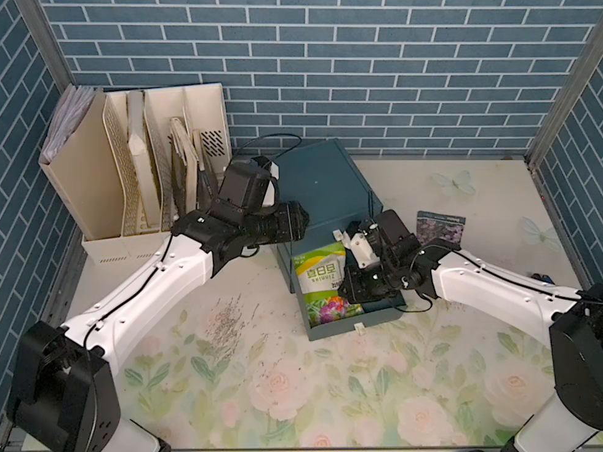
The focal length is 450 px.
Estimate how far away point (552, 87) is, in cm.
111.6
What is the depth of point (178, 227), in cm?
58.5
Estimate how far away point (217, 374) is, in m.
0.87
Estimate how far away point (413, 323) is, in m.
0.94
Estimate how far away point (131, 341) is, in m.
0.48
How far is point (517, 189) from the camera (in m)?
1.19
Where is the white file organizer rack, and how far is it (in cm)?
(177, 149), 96.1 cm
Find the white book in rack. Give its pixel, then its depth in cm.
(138, 141), 88.9 cm
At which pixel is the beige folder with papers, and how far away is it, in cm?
(82, 160), 96.8 cm
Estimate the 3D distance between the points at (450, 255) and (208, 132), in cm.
68.7
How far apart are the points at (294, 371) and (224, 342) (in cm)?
15.1
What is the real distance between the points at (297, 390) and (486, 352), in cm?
38.3
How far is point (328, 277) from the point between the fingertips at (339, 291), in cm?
3.4
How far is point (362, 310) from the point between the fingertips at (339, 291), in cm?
5.9
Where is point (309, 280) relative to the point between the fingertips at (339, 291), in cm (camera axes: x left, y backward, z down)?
5.9, -0.7, -2.0
